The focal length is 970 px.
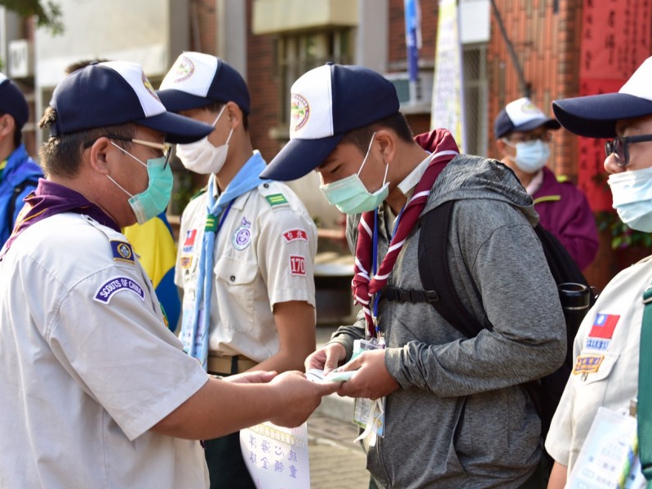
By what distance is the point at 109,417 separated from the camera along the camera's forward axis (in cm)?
240

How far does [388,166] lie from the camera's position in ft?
9.79

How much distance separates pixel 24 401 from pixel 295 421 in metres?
0.75

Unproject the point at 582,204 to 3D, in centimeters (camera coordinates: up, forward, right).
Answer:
(26, 638, 168)

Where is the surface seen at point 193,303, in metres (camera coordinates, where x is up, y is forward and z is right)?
(-0.23, 3.85, -0.52)

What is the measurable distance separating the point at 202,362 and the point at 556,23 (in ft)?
22.7

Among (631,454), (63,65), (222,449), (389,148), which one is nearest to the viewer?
(631,454)

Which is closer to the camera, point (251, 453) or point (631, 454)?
point (631, 454)

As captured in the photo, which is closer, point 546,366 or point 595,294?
point 546,366

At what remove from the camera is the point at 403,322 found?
2.90 meters

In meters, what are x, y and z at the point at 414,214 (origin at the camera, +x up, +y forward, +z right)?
(0.09, 2.89, 0.26)

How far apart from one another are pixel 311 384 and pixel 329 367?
1.08 feet

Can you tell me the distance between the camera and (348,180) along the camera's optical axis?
2.97 meters

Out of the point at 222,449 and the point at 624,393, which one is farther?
the point at 222,449

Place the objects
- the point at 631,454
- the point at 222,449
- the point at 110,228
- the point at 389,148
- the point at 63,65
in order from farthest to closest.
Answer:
the point at 63,65
the point at 222,449
the point at 389,148
the point at 110,228
the point at 631,454

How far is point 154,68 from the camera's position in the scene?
17.8m

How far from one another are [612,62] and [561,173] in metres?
1.19

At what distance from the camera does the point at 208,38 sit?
1763cm

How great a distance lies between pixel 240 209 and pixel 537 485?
63.5 inches

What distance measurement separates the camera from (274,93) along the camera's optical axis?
16.7 meters

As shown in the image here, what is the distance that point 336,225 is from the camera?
49.5ft

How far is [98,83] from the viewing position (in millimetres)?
2601

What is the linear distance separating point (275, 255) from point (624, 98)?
172cm
